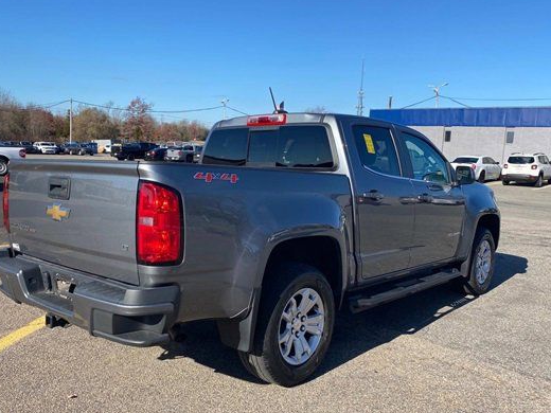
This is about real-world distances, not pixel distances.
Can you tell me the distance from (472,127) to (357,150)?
40340 mm

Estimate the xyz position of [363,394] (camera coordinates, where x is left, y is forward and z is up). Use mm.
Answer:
(-608, 3460, -1294)

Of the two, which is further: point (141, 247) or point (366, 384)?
point (366, 384)

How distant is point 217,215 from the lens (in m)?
2.96

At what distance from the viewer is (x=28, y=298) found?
3349 mm

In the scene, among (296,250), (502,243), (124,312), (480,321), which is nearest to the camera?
(124,312)

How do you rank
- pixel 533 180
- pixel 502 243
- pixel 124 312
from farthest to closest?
pixel 533 180
pixel 502 243
pixel 124 312

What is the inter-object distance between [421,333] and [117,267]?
305cm

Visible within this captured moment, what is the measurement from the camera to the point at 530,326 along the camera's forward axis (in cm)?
504

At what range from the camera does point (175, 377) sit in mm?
3590

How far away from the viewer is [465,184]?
19.4 feet

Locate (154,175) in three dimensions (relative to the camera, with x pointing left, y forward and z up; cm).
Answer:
(66, 276, 17)

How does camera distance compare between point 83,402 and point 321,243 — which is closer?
point 83,402

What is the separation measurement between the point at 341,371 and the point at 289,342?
0.58 metres

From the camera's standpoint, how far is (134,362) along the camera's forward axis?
149 inches

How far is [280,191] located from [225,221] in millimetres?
549

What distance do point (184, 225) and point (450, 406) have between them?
2148 millimetres

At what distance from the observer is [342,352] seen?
4.20 meters

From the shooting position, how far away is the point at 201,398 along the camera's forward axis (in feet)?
10.8

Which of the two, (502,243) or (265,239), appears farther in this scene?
(502,243)

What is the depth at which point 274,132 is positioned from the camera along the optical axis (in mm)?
4583

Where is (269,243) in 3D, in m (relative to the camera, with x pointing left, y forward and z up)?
(0.04, 3.23, -0.23)

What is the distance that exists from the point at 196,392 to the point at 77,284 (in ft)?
3.52
